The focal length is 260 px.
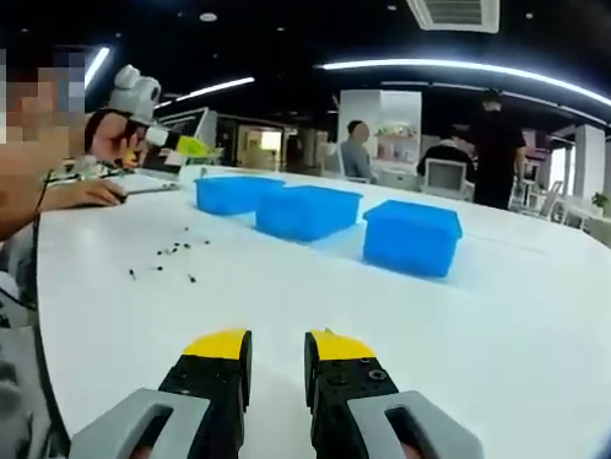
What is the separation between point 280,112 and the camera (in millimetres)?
4514

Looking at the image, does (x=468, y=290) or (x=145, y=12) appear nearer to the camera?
(x=468, y=290)

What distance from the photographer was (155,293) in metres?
0.186

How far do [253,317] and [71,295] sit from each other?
0.162 m

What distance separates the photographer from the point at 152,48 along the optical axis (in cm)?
279.4

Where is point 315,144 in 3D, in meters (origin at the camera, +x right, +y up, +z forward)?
(0.211, 1.561, 4.586)

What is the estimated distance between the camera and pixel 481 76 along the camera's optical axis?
10.003 ft

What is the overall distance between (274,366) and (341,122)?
492.1cm

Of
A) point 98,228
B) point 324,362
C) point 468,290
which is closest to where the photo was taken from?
point 324,362

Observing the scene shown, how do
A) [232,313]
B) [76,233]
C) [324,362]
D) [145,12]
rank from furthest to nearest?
1. [145,12]
2. [76,233]
3. [232,313]
4. [324,362]

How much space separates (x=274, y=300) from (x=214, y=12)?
3448 millimetres

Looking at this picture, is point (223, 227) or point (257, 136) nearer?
point (223, 227)

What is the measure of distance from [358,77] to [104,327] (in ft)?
16.740

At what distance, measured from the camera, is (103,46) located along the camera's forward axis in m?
2.289

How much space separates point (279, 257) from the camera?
294mm

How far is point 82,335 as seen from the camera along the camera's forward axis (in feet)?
0.375

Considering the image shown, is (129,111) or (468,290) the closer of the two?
(468,290)

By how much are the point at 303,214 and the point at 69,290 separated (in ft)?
0.952

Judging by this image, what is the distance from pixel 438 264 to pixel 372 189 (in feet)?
2.496

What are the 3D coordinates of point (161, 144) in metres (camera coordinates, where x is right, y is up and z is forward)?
(-0.209, 0.123, 0.321)

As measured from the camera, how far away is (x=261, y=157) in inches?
187.90

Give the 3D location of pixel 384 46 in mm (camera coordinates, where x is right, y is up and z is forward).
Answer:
(1165, 2458, 2774)

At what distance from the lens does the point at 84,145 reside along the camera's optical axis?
263 mm
